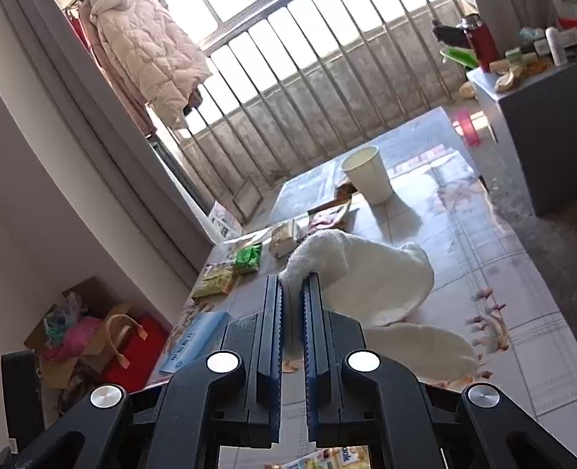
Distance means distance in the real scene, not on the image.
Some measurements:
The distance separating the spot at pixel (173, 309) and the spot at pixel (400, 46) is roughly 1.86 m.
Comparing the spot at pixel (173, 309) with the spot at pixel (220, 22), the nearer to the camera is the spot at pixel (173, 309).
Measured in 3D, the distance from the spot at pixel (111, 170) to the spot at pixel (161, 290) is 0.54 m.
In this photo, of the spot at pixel (346, 122) and the spot at pixel (111, 170), the one closer to the camera is the spot at pixel (111, 170).
Straight-line distance, the spot at pixel (346, 122) to the spot at pixel (10, 346): 2.25 m.
